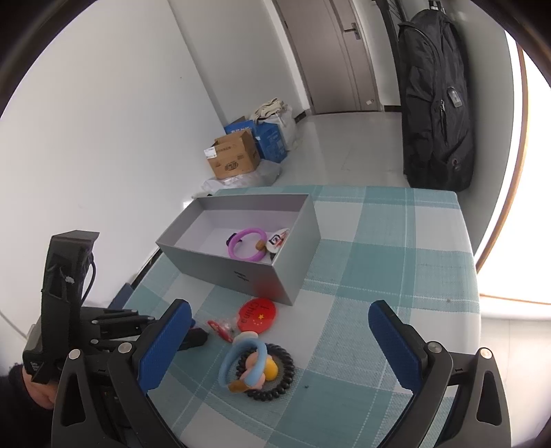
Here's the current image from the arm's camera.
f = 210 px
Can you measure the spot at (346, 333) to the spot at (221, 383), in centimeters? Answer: 11.7 centimeters
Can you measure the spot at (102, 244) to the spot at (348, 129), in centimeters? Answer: 196.4 centimeters
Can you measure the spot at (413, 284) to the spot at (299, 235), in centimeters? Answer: 11.9 centimeters
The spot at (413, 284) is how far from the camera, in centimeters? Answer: 16.8 centimeters
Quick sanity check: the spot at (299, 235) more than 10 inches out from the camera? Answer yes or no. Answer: No
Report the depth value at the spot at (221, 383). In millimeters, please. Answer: 149 millimeters
